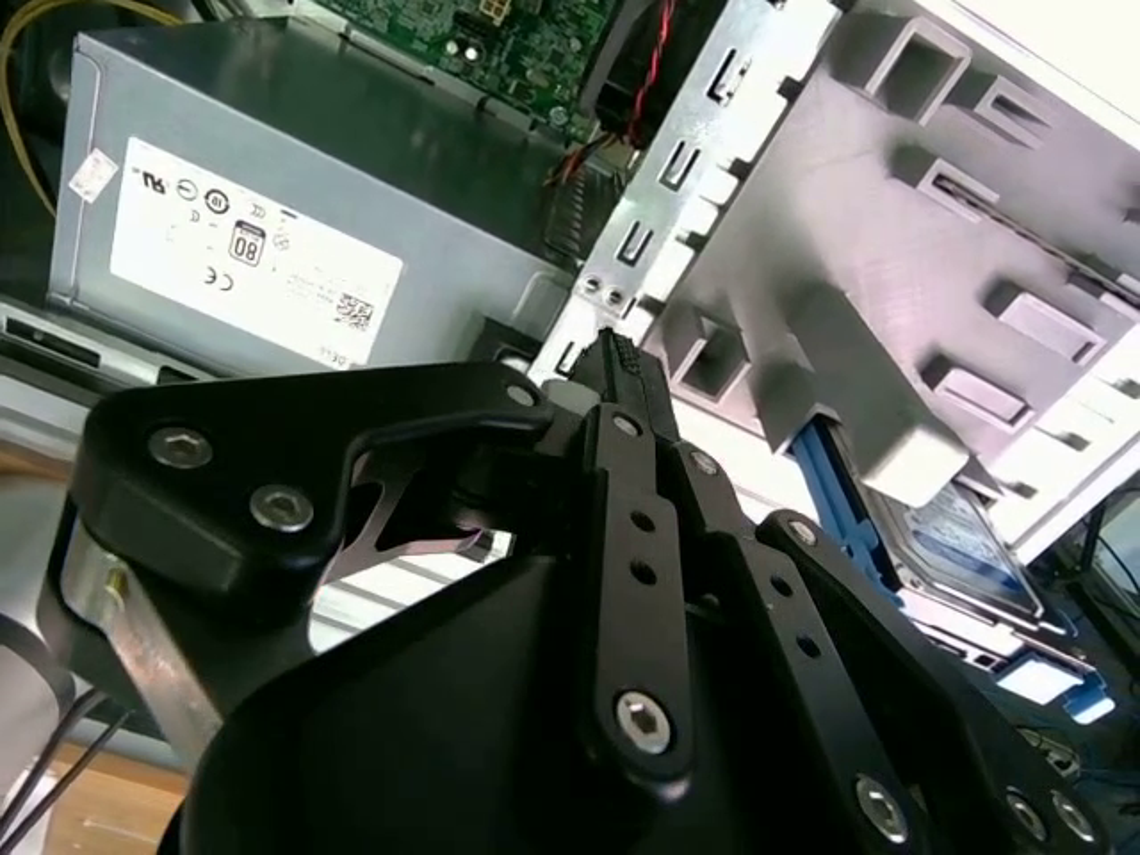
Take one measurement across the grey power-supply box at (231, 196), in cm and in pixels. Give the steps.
Real size ≈ 14.3 cm
Edges: (61, 196), (545, 196)
Size in pixels = 545 − 61 = 484 px
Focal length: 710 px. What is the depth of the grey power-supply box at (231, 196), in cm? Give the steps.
Depth = focal length × real size ÷ size in pixels = 710 × 14.3 ÷ 484 = 21.0 cm
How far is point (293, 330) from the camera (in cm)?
21.2
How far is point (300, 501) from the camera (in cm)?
7.6
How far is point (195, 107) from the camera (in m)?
0.180
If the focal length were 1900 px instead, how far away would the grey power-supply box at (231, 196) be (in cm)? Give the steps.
Depth = focal length × real size ÷ size in pixels = 1900 × 14.3 ÷ 484 = 56.1 cm
